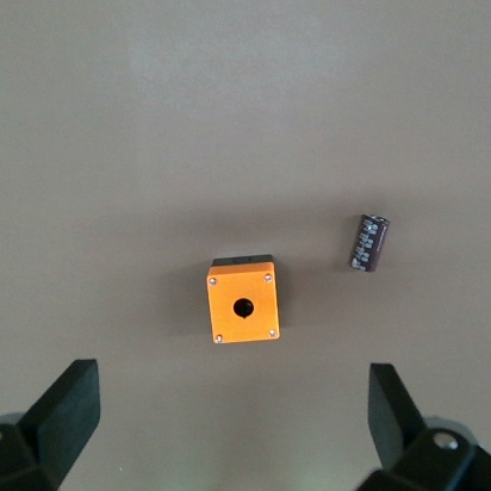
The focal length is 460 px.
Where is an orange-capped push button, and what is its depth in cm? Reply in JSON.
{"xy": [240, 281], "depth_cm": 48.9}
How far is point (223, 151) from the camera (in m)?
0.522
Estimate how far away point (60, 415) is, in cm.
12.2
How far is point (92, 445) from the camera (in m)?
0.591
